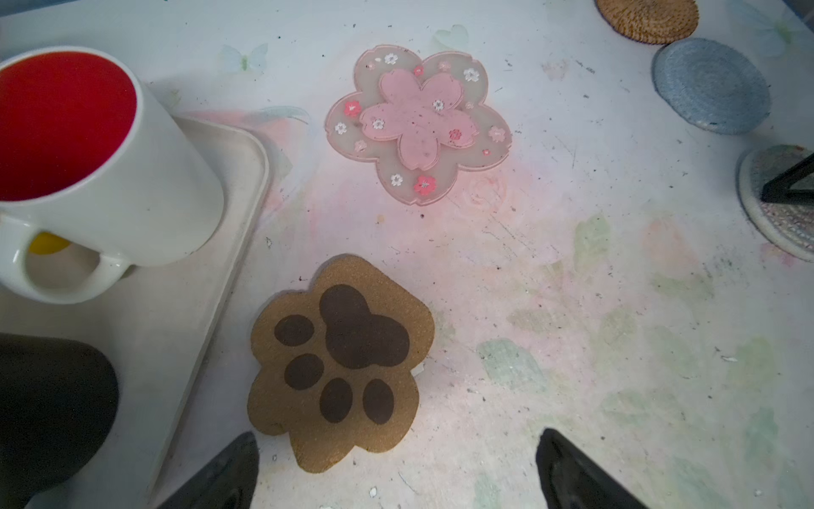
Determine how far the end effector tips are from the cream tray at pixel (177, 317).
The gap between the jaw tips and the cream tray is about 17.4 centimeters.

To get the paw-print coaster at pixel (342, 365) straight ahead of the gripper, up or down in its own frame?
In the gripper frame, the vertical direction toward the paw-print coaster at pixel (342, 365) is down.

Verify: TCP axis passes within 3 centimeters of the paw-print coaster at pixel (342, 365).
No

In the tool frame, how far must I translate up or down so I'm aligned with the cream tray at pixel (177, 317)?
The up/down offset of the cream tray at pixel (177, 317) from the tool axis, in gripper coordinates, is 2.2 centimeters down.

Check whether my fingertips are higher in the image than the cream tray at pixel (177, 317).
No.

